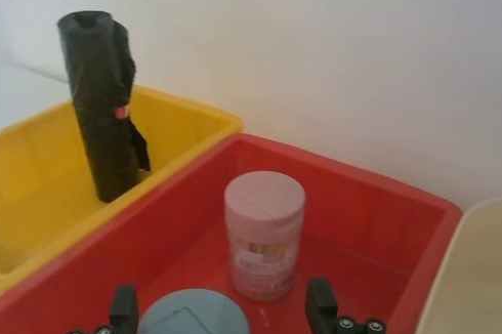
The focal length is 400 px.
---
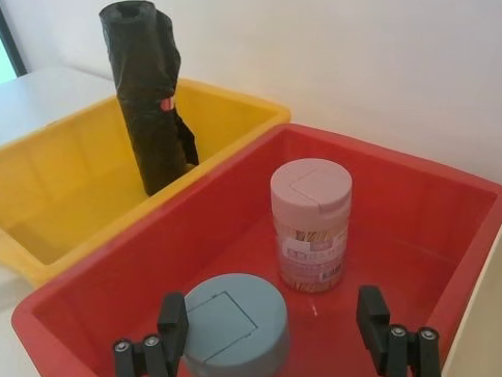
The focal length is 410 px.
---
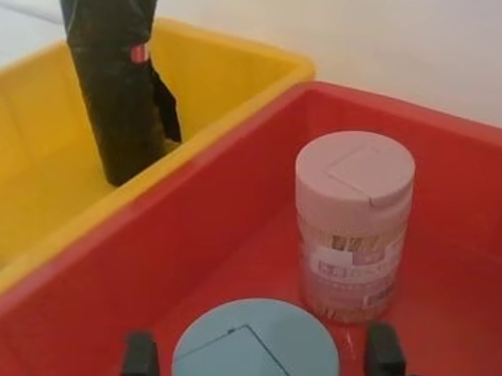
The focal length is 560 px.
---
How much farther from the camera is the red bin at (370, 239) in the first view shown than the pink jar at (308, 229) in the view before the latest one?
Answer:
53 millimeters
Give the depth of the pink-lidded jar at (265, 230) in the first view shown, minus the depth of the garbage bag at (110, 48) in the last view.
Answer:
-64 millimeters
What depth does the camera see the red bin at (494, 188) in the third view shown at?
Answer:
about 266 millimeters
